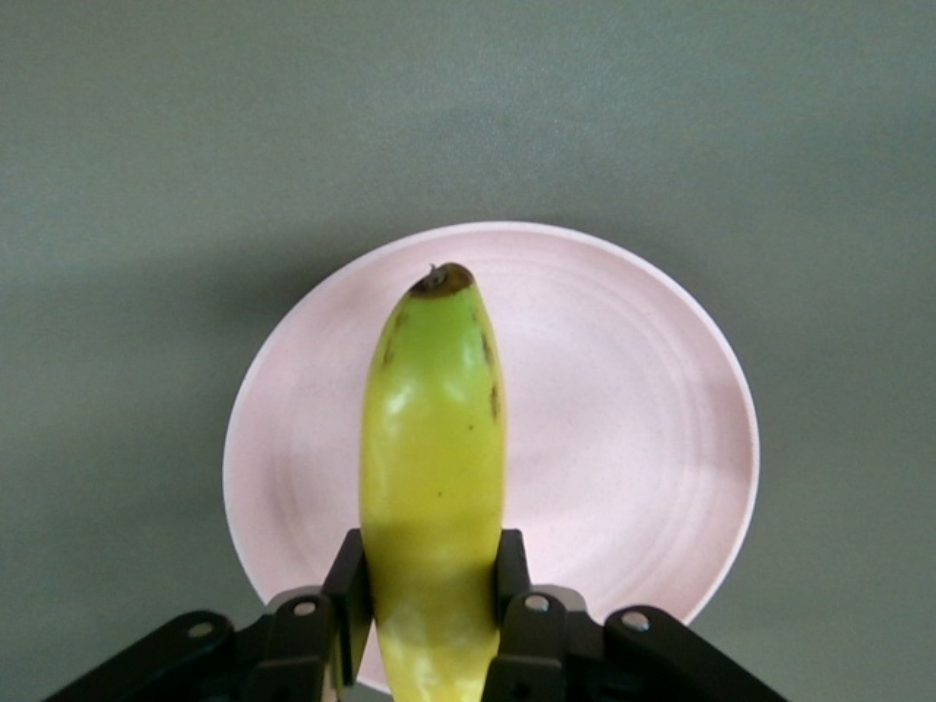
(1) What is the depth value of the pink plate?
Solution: approx. 22.3 centimeters
